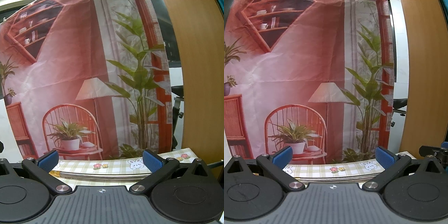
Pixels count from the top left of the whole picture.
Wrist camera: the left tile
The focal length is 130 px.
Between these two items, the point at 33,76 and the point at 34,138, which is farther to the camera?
the point at 34,138

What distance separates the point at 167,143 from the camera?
2.888ft

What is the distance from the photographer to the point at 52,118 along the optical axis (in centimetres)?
86.0

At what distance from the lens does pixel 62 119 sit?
2.832 feet

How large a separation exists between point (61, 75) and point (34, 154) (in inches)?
28.61

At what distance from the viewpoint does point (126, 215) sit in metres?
0.04

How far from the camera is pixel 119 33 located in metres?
0.72

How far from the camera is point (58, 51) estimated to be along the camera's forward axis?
74.5cm

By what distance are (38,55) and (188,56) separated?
3.167 ft

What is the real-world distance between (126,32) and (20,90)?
0.87 m

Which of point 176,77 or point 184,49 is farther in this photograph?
point 176,77

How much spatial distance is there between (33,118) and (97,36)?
755 millimetres

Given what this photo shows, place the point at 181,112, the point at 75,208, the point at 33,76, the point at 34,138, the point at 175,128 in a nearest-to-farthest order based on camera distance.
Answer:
the point at 75,208, the point at 33,76, the point at 34,138, the point at 181,112, the point at 175,128

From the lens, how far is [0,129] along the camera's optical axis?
41.98 inches

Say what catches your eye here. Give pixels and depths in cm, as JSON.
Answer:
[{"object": "checked cloth", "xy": [117, 165], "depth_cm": 65.2}, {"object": "metal rail", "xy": [99, 176], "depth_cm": 54.9}, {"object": "wooden panel", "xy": [206, 86], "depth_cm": 49.7}]

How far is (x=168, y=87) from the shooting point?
800 millimetres

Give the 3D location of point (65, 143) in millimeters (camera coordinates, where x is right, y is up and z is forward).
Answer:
(-350, -233, 910)

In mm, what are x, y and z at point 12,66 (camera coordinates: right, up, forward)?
(-786, 389, 757)
